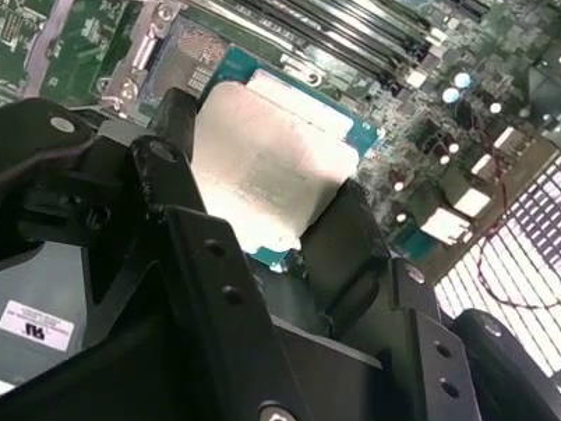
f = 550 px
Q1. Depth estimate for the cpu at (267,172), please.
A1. 0.143 m

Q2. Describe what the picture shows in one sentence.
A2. A black robotic gripper holds a silver-topped processor over a green circuit board crowded with slots and electronic components.

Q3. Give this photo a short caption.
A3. Robot gripper handling a computer processor

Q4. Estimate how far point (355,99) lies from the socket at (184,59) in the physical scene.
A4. 0.092 m

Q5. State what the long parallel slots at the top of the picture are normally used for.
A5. holding memory modules

